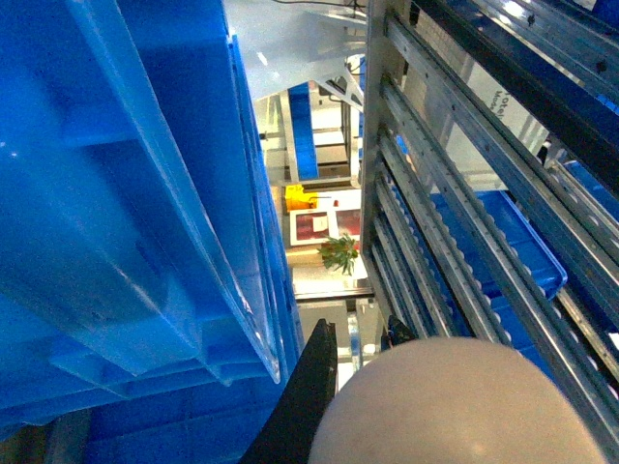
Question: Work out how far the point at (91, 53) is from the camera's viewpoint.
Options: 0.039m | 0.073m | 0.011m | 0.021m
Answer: 0.073m

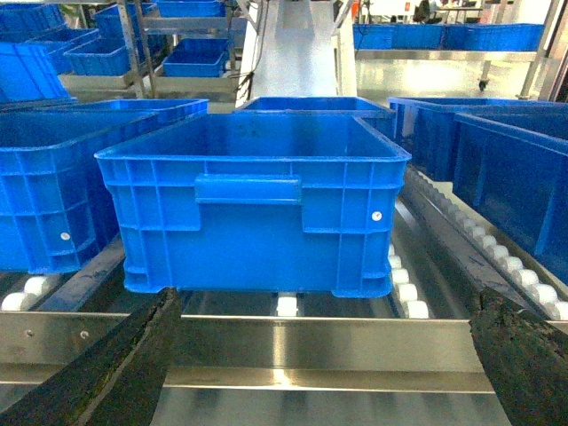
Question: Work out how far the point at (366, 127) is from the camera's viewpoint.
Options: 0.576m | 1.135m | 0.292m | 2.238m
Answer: 0.576m

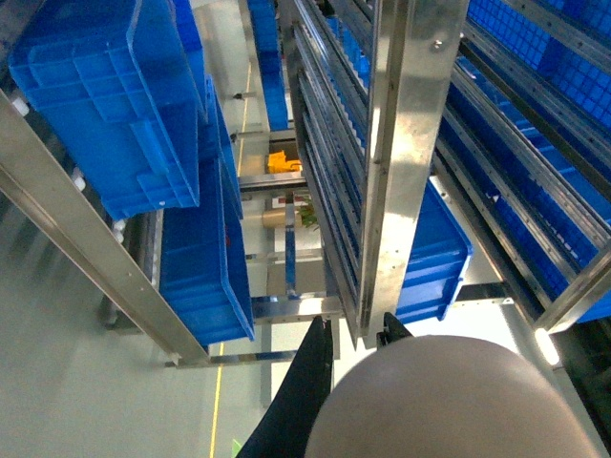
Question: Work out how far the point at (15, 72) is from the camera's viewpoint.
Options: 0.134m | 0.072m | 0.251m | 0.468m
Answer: 0.468m

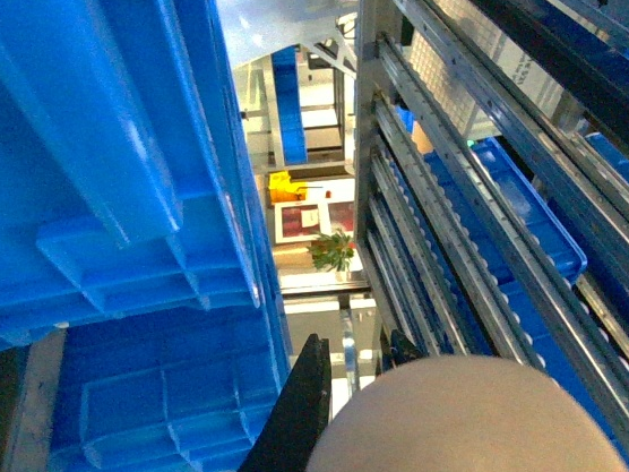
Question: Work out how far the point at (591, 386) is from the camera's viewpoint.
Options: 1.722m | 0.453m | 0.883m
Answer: 0.453m

